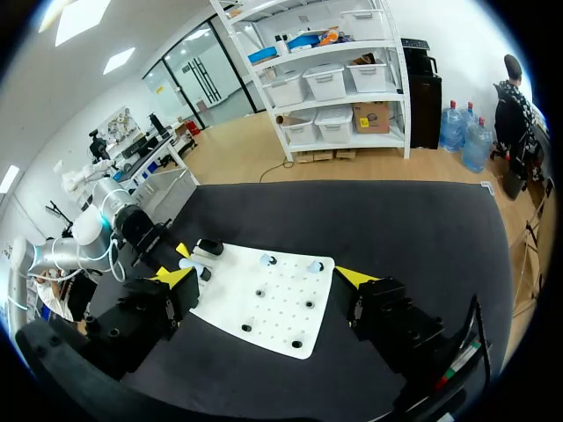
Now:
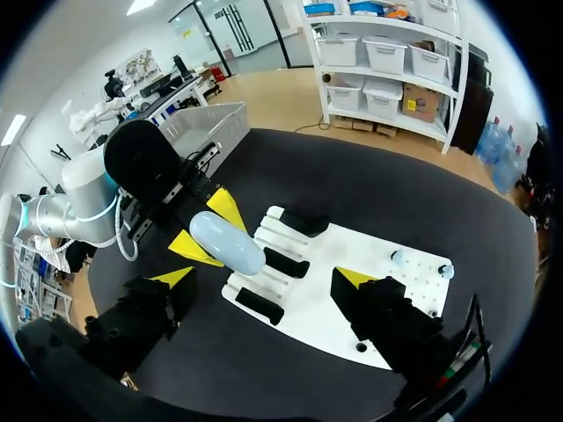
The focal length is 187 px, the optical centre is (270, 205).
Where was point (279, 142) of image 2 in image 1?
[212, 194]
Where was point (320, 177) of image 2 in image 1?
[232, 215]
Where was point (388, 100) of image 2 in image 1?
[339, 125]
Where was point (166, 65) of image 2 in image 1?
[144, 123]
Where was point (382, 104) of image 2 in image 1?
[334, 130]
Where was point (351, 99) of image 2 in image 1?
[307, 134]
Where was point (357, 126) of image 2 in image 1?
[318, 157]
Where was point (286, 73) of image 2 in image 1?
[254, 118]
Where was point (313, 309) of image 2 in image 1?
[217, 301]
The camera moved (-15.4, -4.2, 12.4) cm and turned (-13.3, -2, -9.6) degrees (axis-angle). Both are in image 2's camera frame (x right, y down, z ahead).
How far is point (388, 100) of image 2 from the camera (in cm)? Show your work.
Match in image 1: (339, 125)
Lens distortion: too large to triangulate
Depth by eye: about 101.6 cm
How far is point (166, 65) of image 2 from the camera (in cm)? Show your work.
Match in image 1: (144, 123)
Lens distortion: too large to triangulate
Depth by eye: about 294.2 cm
